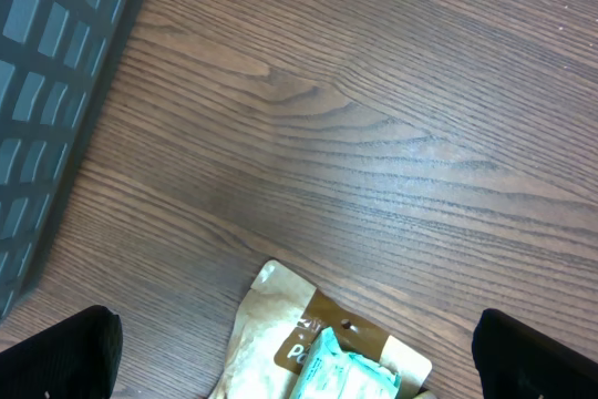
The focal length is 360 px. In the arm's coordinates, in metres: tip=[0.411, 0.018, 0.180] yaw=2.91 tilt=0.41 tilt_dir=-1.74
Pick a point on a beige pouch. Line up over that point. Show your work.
Beige pouch: pixel (285, 310)
Going straight down, the gripper lands at: (293, 233)
Offset right in the picture ≈ -0.005 m
Offset up in the picture ≈ -0.057 m
Picture right, in the arm's axes = (cos(yaw), sin(yaw)) = (cos(2.91), sin(2.91)) = (-0.973, 0.230)
Picture up, in the arm's axes = (-sin(yaw), cos(yaw)) = (-0.230, -0.973)
Move = offset right × picture right + offset up × picture up = -0.005 × (-0.973, 0.230) + (-0.057) × (-0.230, -0.973) = (0.018, 0.054) m
Goal = tip + move = (0.411, 0.018) + (0.018, 0.054) = (0.429, 0.072) m
Length of the move = √(0.018² + 0.054²) = 0.057 m
Lined up before moving (within 0.02 m)? 0.057 ≥ 0.02, so no
